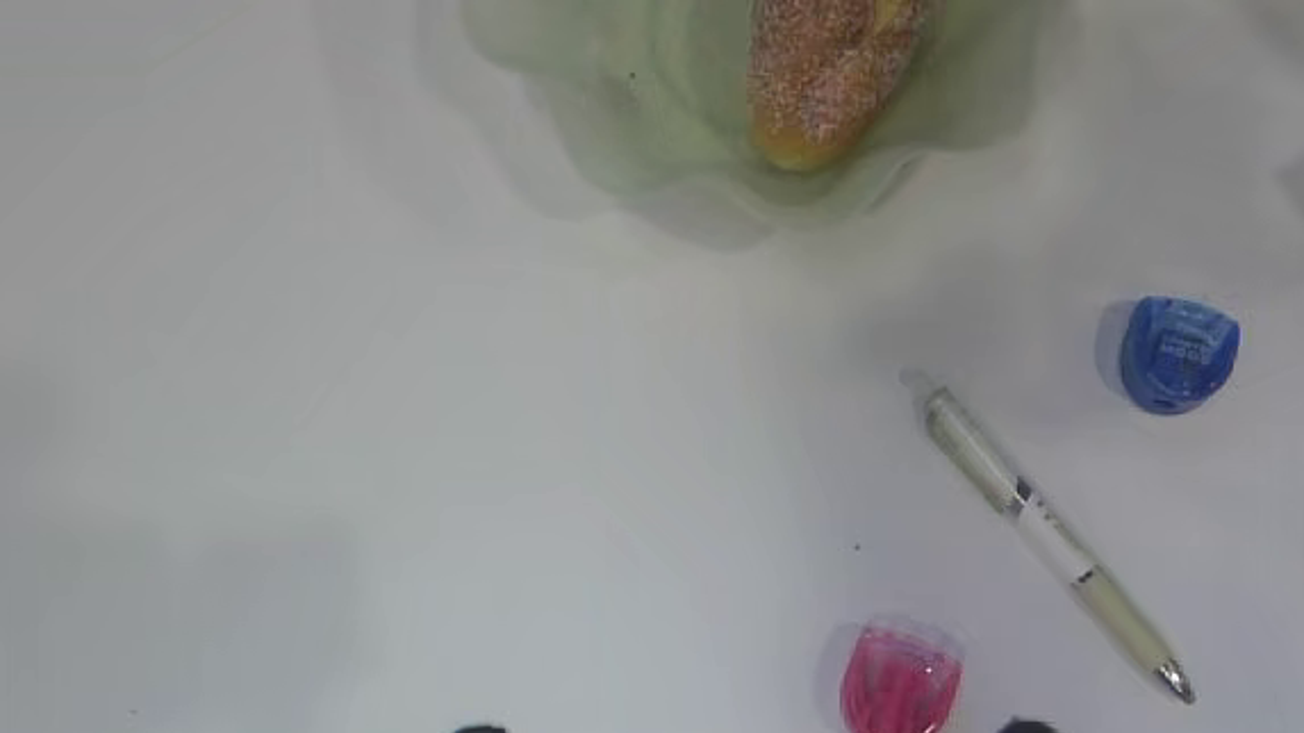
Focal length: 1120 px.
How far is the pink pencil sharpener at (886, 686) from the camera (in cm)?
38.0
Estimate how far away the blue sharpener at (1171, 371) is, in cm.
39.3
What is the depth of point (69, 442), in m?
0.424
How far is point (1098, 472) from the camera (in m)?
0.411
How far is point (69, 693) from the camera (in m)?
0.404
